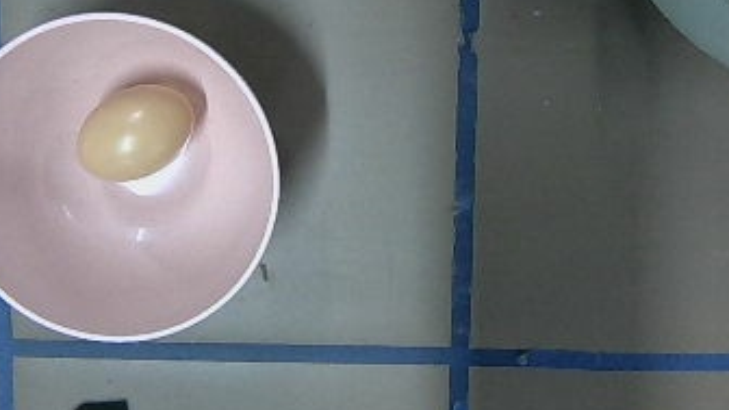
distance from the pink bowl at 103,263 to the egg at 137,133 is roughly 0.072 m
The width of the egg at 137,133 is 0.052 m.
